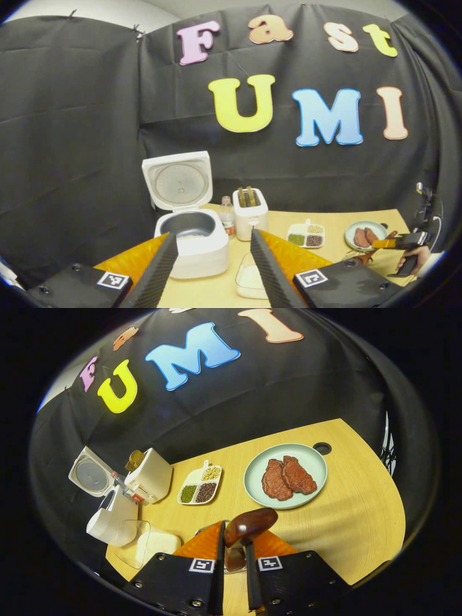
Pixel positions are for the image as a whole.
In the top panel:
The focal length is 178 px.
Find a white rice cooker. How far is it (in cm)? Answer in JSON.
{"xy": [191, 240], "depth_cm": 48.2}
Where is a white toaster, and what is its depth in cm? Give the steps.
Location: (249, 212)
Edges: (233, 215), (267, 213)
Size in the image = sqrt((267 - 233)^2 + (215 - 213)^2) = 34 px
Physical size ≈ 12.8 cm
Depth = focal length * physical size / size in the image = 178 * 12.8 / 34 = 67.0 cm
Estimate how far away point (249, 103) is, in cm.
87.4
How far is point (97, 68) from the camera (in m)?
0.79
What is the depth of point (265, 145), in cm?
88.8
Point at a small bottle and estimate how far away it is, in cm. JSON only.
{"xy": [227, 215], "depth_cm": 68.1}
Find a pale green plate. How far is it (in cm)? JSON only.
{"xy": [349, 233], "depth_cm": 49.7}
